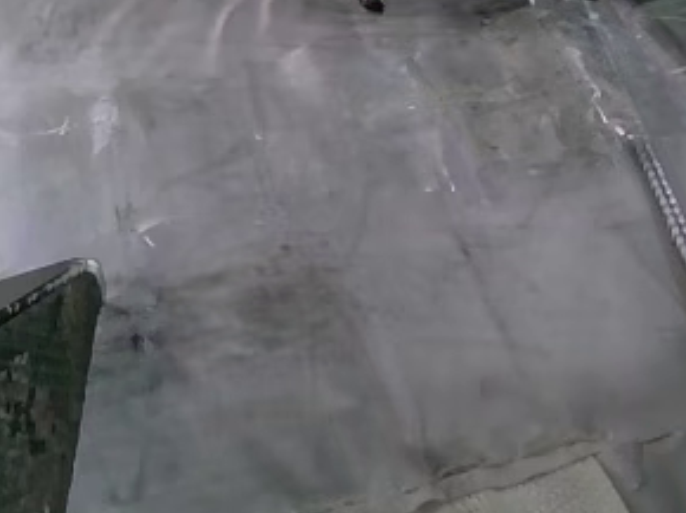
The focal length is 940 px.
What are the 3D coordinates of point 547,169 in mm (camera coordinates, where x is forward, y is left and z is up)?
(118, -26, 11)

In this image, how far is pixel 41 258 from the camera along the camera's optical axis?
0.114 metres

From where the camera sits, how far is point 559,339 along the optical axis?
0.340ft

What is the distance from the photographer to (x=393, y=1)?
14.5 centimetres

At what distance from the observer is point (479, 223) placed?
0.372ft

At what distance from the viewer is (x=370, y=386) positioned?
3.99 inches

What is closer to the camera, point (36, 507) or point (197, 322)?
point (36, 507)

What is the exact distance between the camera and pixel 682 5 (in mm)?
139

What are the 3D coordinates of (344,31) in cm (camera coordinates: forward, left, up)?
(14.0, 0.0, 3.4)

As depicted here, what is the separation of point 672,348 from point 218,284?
0.052 meters

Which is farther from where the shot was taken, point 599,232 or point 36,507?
point 599,232

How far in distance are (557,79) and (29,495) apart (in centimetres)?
8.8

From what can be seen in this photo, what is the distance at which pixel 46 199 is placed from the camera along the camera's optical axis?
0.395 feet

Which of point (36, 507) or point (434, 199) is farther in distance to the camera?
point (434, 199)

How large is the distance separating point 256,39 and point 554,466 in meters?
0.077

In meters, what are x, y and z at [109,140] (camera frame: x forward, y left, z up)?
(0.126, 0.032, 0.016)

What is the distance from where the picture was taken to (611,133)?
12.2 cm

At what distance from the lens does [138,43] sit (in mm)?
139

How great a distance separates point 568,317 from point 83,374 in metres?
0.053
